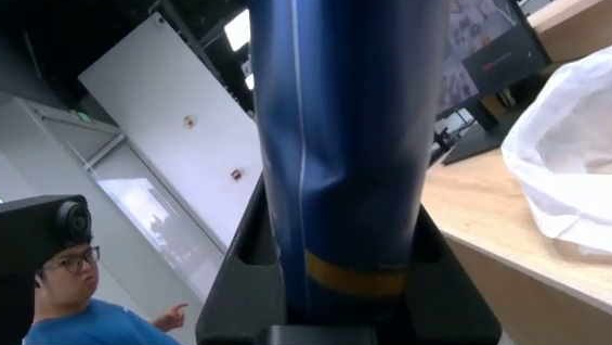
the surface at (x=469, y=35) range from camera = 83.2 cm
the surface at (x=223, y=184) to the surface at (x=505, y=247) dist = 308.8 cm
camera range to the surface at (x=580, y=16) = 70.9 cm
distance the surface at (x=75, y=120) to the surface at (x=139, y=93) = 70.5 cm
